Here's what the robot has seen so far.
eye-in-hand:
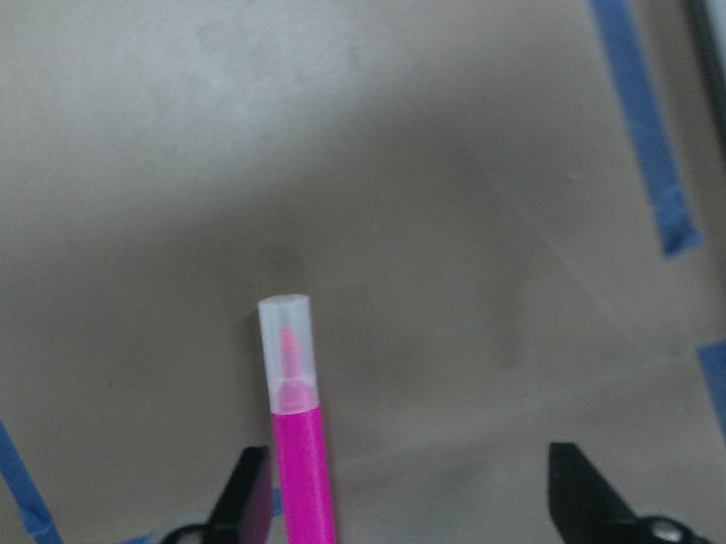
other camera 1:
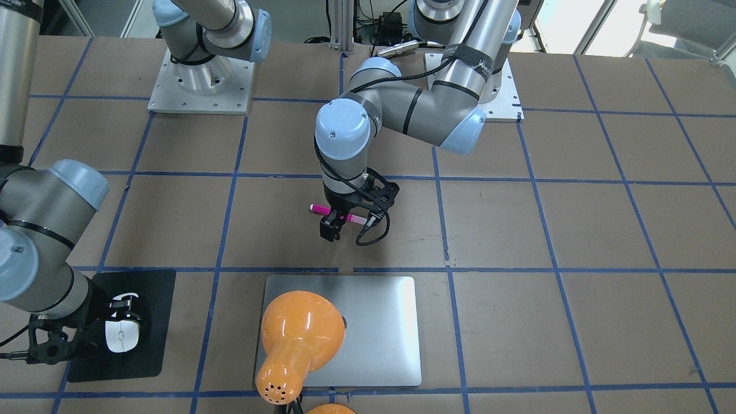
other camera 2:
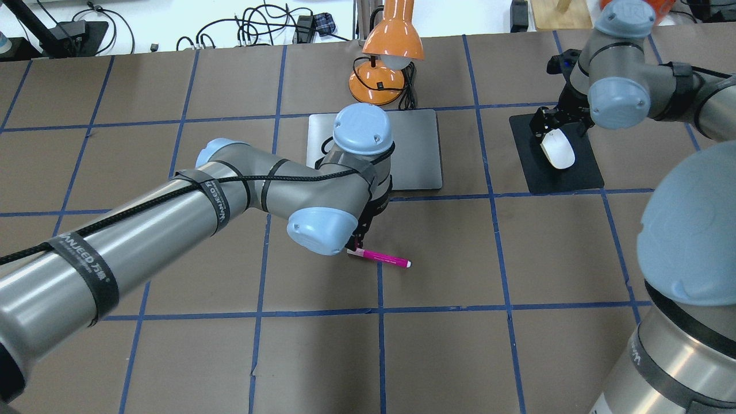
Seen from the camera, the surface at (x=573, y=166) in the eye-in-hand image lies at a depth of 18.1 cm.
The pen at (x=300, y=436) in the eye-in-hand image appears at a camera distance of 19.2 cm.
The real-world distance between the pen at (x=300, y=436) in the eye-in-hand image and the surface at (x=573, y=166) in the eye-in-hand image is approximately 13.7 cm.
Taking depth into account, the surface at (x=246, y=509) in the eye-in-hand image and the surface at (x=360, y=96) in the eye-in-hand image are 13.3 cm apart.
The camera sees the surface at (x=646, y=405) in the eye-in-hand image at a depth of 19.2 cm.
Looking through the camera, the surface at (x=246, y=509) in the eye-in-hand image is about 11.9 cm away.
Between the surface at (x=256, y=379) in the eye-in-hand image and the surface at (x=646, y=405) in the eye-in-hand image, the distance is 14.5 cm.
